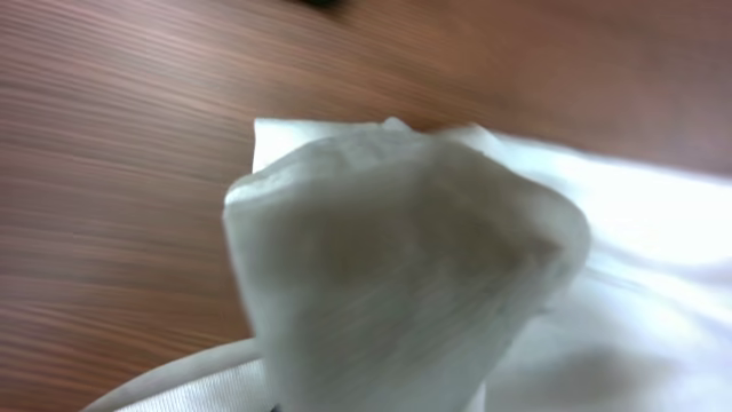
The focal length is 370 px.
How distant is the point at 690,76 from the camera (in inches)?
8.12

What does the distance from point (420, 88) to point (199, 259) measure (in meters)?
0.151

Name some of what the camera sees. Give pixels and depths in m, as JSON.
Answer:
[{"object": "tabletop", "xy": [116, 137], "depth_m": 0.185}]

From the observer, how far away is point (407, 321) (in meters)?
0.177

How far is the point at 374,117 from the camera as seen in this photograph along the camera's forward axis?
0.195m

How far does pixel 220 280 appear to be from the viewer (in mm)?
209

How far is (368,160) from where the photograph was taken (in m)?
0.165

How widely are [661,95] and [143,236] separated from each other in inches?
11.74

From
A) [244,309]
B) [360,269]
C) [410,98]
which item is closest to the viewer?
[360,269]

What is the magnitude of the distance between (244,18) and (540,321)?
21.8cm

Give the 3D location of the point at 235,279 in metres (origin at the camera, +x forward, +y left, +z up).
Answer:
(0.210, 0.075, -0.041)

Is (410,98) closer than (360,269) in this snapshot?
No

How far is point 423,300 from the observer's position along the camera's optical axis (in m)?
0.177

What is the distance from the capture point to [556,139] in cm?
20.8

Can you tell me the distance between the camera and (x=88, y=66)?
175 mm

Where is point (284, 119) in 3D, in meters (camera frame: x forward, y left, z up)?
(0.191, 0.042, 0.045)

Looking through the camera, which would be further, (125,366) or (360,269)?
(125,366)

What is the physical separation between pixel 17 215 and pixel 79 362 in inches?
3.55
